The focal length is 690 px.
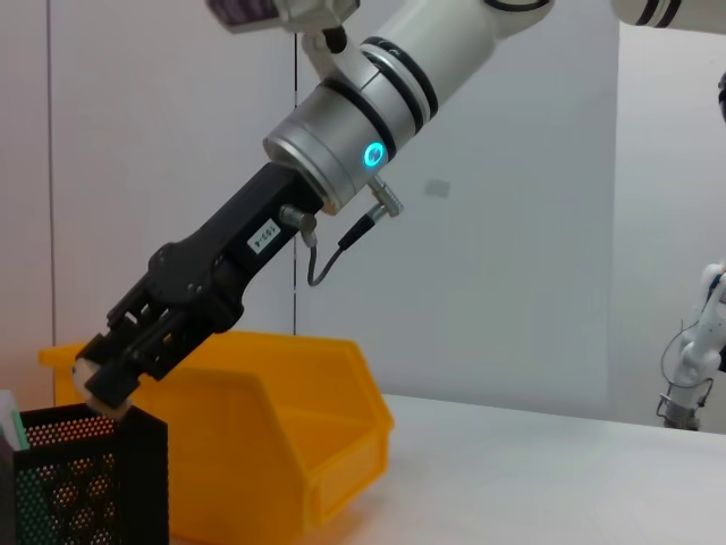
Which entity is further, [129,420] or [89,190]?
[89,190]

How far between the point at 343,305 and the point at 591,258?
1.032 ft

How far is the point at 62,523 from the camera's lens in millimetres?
314

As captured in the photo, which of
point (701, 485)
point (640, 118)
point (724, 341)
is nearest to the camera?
point (701, 485)

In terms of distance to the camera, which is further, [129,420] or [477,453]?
[477,453]

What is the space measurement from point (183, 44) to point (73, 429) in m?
0.46

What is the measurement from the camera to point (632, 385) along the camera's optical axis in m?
2.29

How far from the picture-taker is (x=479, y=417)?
0.78 m

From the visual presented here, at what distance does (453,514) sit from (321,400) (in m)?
0.13

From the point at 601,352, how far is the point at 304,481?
1.654 feet

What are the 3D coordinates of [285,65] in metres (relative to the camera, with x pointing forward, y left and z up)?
(0.895, 0.090, 0.272)

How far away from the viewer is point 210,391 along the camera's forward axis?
0.43m

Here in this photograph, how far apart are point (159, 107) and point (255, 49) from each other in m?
0.20

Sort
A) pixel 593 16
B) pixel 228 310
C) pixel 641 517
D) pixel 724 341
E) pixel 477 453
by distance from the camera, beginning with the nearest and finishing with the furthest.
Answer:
1. pixel 228 310
2. pixel 641 517
3. pixel 477 453
4. pixel 593 16
5. pixel 724 341

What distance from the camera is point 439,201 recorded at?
853mm

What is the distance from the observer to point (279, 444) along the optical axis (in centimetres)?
41.2

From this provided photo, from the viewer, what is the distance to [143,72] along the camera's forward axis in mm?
661

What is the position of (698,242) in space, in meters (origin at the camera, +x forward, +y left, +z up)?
(2.199, -1.080, 0.106)

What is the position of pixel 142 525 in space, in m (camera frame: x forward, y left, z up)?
(0.335, 0.102, -0.120)

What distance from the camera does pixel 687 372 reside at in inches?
73.67

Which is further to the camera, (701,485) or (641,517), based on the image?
(701,485)

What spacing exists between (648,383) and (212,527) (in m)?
2.12

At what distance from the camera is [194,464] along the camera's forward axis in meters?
0.45
